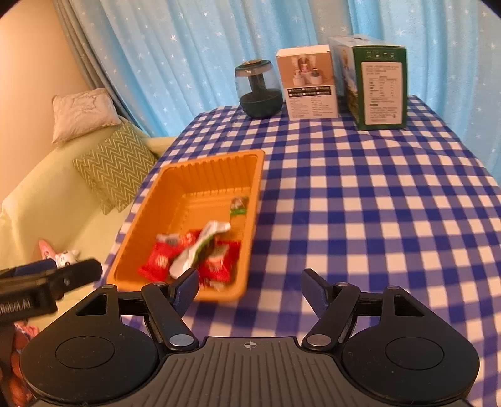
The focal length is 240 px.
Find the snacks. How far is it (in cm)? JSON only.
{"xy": [194, 253], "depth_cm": 32.3}
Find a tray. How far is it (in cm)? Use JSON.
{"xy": [150, 206], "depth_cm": 39.5}
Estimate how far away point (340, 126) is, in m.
0.512
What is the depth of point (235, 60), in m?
0.796
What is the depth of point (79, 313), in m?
0.061
